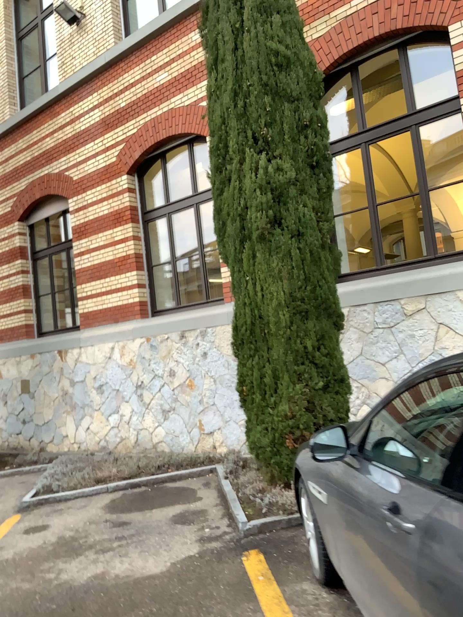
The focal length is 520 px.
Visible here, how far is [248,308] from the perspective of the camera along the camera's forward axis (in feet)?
15.1

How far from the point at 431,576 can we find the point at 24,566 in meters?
3.58

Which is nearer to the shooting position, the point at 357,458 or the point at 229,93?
the point at 357,458

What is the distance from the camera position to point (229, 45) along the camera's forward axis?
15.6 feet

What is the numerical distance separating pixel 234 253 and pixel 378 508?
10.3 ft

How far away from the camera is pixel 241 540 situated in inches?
153

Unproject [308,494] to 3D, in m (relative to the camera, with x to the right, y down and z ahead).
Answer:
(0.44, 1.08, 2.91)

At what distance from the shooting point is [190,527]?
169 inches

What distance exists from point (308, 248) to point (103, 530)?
3.09 meters

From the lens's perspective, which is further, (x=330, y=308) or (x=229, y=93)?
(x=229, y=93)

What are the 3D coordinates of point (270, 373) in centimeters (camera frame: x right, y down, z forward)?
(34, 62, 446)

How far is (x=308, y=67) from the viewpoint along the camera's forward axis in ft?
15.5

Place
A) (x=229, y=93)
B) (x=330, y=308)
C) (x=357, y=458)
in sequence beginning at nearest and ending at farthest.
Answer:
(x=357, y=458)
(x=330, y=308)
(x=229, y=93)

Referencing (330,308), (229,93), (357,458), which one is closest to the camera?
(357,458)

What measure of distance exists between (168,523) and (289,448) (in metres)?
1.25

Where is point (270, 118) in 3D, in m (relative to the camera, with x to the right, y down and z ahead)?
(0.35, -1.63, 4.58)

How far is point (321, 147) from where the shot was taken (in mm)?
4688

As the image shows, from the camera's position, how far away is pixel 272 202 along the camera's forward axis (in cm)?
448

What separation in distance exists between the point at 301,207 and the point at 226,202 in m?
0.69

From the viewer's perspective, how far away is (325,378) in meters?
4.41

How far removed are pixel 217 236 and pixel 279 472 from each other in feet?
7.16

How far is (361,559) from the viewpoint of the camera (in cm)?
211
